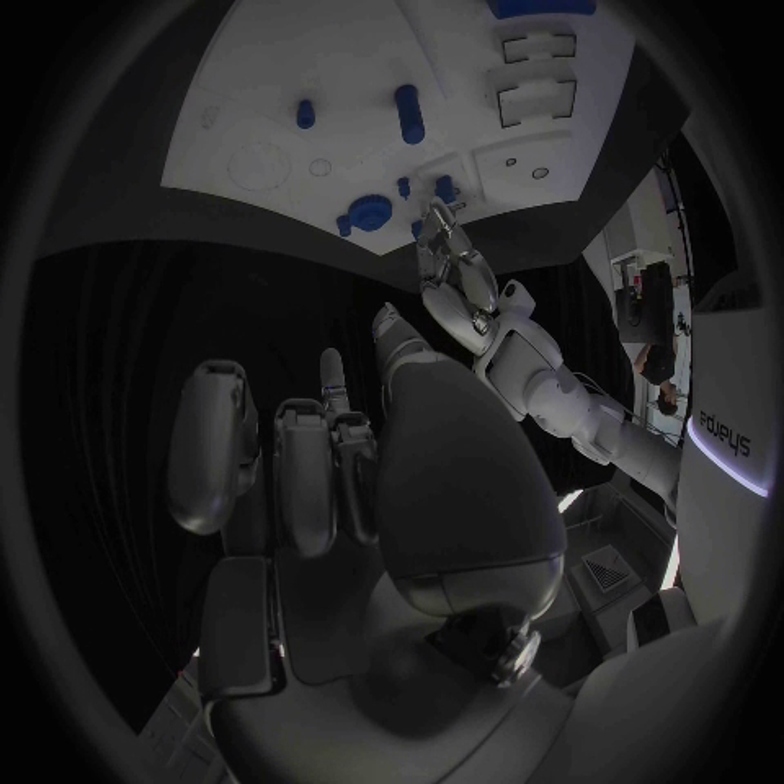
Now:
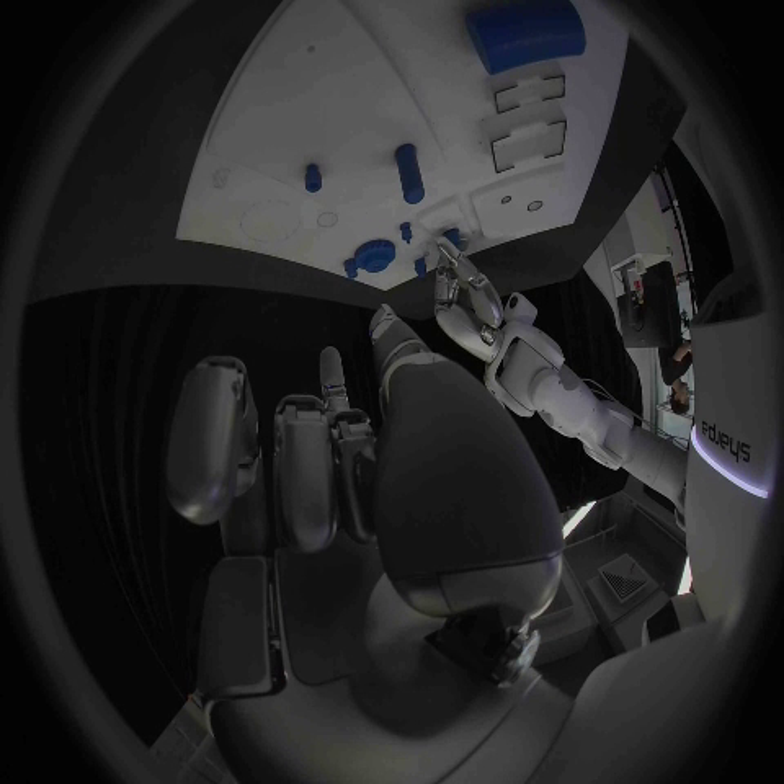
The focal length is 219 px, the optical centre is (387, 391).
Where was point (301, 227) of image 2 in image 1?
[292, 175]
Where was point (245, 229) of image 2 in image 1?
[233, 175]
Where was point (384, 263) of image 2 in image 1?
[379, 222]
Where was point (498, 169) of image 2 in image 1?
[504, 124]
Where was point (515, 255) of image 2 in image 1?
[515, 228]
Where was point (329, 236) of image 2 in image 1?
[321, 187]
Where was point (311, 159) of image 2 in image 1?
[305, 94]
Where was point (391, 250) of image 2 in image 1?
[387, 208]
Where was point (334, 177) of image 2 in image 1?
[328, 116]
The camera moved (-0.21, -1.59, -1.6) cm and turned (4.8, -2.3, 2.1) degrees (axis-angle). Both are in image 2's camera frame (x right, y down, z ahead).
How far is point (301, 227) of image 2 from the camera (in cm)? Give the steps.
Match in image 1: (292, 175)
Lens distortion: too large to triangulate
Depth ≈ 21.3 cm
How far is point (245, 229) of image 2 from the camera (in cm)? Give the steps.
Match in image 1: (233, 175)
Lens distortion: too large to triangulate
Depth ≈ 18.3 cm
